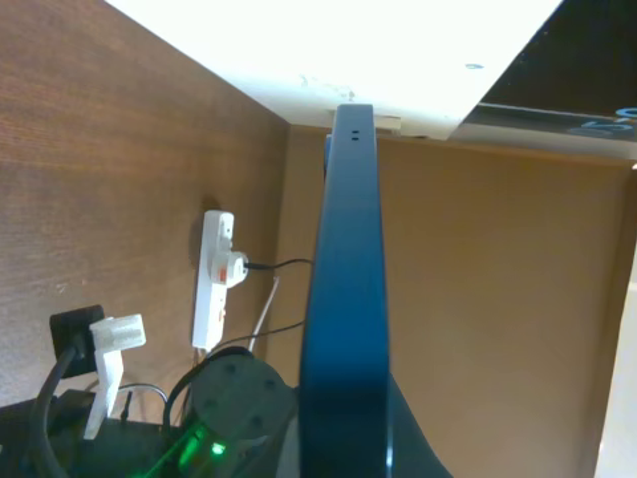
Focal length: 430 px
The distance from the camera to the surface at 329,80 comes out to 0.578 m.
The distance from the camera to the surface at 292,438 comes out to 0.067 m.
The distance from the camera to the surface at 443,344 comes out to 0.982 m.
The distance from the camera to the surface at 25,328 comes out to 0.359 m.
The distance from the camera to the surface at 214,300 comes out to 0.657 m.
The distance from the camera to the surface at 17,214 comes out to 0.339 m.
